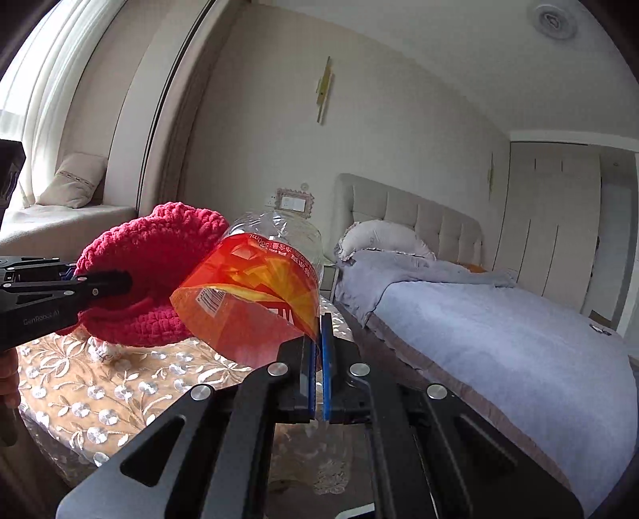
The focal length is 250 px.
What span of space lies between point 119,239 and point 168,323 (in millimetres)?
69

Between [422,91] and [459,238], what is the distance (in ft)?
5.070

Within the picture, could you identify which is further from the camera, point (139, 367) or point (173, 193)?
point (173, 193)

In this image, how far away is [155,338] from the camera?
12.7 cm

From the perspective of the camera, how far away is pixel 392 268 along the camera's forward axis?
1304 mm

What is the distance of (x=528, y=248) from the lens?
91.43 inches

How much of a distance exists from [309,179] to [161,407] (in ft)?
5.574

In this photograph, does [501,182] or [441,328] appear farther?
[501,182]

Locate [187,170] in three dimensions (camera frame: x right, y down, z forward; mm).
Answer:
(-875, -615, 1390)

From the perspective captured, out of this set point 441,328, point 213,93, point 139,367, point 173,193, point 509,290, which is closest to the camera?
point 139,367

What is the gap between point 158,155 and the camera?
90.9 centimetres

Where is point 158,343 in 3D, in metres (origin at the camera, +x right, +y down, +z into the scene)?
(-0.104, 0.052, 0.129)

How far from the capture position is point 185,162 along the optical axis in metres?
1.351

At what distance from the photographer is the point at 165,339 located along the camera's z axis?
5.15 inches

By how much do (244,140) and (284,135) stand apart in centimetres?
28.1

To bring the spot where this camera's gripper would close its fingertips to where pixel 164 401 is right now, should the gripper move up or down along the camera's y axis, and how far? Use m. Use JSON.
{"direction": "down", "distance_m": 0.115}

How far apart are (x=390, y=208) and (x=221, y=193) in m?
1.277

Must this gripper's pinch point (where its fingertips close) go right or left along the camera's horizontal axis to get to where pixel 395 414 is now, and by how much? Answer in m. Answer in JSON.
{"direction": "right", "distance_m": 0.020}

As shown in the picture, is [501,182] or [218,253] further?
[501,182]

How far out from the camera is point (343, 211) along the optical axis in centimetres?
170.1

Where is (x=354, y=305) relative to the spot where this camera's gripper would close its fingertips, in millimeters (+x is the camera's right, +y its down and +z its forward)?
(194, 196, 1206)

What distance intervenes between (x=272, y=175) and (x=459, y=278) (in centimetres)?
145.2

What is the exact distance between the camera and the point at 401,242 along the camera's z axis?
1709mm

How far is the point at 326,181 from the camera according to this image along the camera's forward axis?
1749 mm

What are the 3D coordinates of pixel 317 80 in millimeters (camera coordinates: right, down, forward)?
(-10, -1395, 1504)

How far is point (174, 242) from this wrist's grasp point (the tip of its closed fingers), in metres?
0.123

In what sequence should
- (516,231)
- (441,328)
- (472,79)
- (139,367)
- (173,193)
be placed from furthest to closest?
(516,231)
(472,79)
(173,193)
(441,328)
(139,367)
